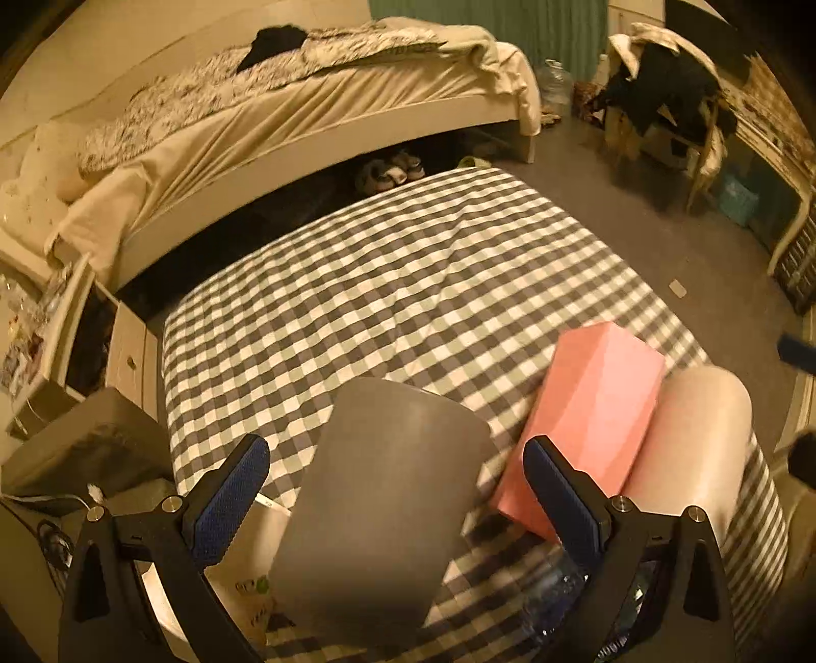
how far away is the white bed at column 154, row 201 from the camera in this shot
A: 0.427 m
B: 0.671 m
B
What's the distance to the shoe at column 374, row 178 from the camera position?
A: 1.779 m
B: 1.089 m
B
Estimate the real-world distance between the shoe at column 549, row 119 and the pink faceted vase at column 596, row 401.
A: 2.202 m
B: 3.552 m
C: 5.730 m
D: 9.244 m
A
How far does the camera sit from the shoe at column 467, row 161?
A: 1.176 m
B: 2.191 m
A
